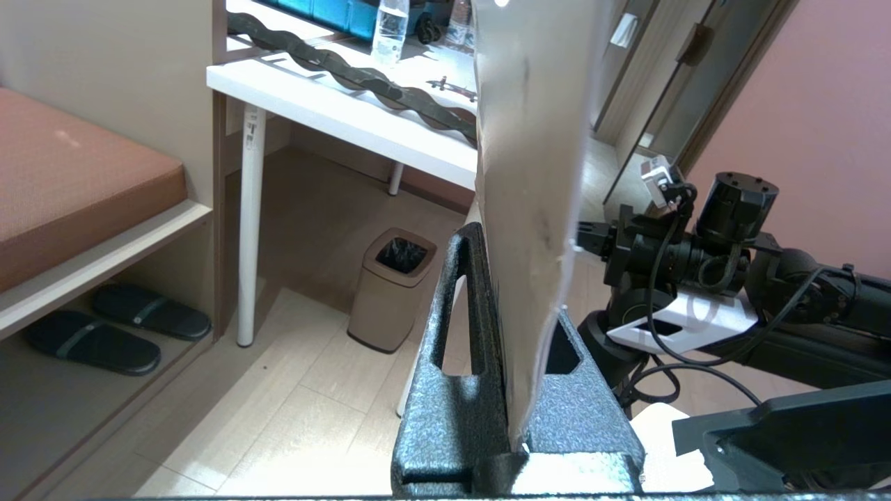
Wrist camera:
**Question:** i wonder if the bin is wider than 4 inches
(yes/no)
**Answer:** yes

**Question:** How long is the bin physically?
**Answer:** approx. 13.9 inches

